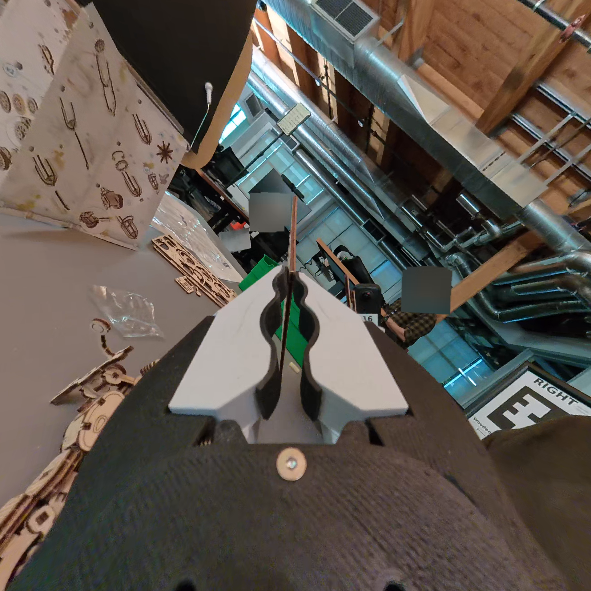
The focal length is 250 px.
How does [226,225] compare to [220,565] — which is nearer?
[220,565]

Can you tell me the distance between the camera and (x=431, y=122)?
2370 mm

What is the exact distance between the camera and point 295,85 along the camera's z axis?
4.950 meters

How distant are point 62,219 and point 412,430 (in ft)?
1.093

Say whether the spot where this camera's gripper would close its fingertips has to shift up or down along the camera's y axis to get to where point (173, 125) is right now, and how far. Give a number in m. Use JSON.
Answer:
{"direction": "up", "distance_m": 0.211}

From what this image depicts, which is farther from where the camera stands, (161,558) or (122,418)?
(122,418)

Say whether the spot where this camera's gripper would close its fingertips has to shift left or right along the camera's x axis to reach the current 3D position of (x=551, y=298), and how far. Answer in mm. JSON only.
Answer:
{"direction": "right", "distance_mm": 2885}

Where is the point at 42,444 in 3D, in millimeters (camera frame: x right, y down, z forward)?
(-130, 77, 128)

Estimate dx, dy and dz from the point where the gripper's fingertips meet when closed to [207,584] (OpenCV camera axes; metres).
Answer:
(-0.013, 0.057, -0.116)

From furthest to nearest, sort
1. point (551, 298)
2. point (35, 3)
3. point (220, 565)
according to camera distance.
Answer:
point (551, 298), point (35, 3), point (220, 565)

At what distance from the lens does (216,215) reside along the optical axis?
10.418ft

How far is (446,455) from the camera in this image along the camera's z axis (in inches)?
2.18

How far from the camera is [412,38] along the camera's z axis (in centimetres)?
261.7

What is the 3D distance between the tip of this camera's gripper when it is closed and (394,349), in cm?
8.4

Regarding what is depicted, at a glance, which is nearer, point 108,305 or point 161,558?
point 161,558

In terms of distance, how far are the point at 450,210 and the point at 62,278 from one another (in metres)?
4.797

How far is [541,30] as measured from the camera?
168.1cm

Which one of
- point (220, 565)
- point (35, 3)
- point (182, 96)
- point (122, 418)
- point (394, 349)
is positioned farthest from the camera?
point (182, 96)

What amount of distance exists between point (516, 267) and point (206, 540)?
3.519 m

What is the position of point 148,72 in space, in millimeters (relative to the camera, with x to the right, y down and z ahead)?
(-162, -246, 273)

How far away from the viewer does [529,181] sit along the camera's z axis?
2.185 meters

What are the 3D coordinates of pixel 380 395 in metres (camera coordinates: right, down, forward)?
(0.023, 0.027, 0.068)

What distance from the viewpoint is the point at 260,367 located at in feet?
0.248

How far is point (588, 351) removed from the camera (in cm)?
253.3

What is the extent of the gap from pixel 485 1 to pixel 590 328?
3.281 m

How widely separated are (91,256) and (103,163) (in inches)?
3.88

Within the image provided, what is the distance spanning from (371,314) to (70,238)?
39.0cm
